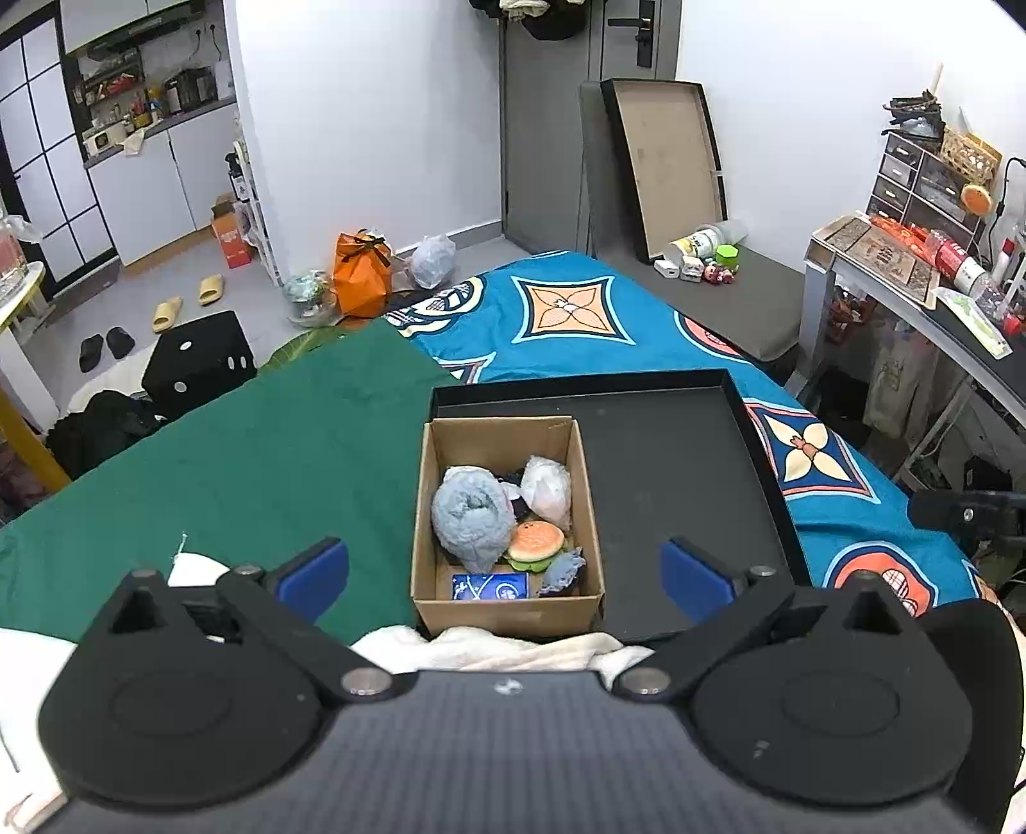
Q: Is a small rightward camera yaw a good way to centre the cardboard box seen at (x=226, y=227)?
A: No.
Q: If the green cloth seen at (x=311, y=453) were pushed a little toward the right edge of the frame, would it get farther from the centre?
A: No.
